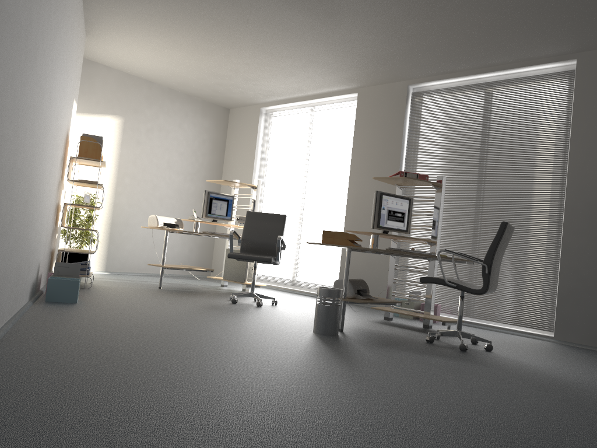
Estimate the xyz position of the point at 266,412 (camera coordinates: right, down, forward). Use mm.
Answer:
(-127, 752, 2062)

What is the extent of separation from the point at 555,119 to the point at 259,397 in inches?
187

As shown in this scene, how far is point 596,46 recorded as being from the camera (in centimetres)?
517

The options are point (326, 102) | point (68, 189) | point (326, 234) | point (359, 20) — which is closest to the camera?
point (326, 234)

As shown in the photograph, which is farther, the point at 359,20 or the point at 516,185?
the point at 516,185

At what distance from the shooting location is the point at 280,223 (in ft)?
19.9

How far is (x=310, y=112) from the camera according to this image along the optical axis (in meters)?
8.06

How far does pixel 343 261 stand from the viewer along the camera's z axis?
712 centimetres

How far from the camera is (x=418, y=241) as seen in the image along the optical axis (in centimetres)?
535

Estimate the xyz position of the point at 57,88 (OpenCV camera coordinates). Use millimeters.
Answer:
(-1963, -1099, 4210)

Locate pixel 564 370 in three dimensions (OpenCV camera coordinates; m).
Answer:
(1.91, 1.05, 3.72)

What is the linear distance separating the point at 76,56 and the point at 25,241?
2759 mm

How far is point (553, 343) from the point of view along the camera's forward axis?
5139 millimetres

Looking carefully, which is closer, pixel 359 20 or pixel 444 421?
pixel 444 421

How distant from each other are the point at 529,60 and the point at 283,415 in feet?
16.9

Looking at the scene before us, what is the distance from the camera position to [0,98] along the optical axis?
224 cm

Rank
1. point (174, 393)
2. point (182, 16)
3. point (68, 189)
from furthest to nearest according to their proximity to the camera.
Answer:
1. point (68, 189)
2. point (182, 16)
3. point (174, 393)

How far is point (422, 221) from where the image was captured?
6450 mm

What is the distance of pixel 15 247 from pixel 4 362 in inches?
38.2

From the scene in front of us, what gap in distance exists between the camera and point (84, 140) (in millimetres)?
5515

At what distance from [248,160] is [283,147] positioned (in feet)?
2.49

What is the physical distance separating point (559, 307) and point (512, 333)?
549 mm

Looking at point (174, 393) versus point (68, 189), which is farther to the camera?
point (68, 189)
